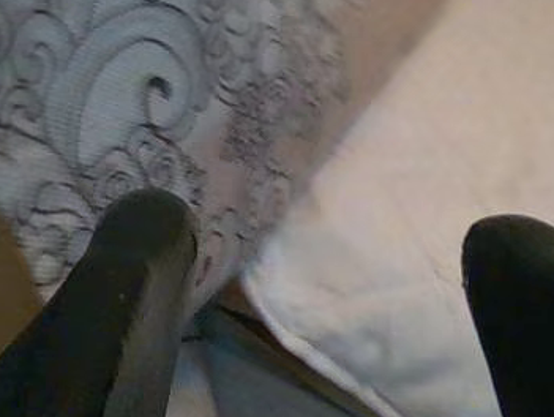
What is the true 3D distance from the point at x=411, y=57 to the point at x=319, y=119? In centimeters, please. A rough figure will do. ~23 centimeters
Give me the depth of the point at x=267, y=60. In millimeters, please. ~364 millimeters
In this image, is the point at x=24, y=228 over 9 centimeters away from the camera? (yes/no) yes
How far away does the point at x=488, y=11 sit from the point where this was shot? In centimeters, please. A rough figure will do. ~81 centimeters
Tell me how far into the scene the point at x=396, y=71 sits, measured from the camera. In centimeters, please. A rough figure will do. ~60 centimeters
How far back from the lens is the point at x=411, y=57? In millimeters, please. ~633 millimeters
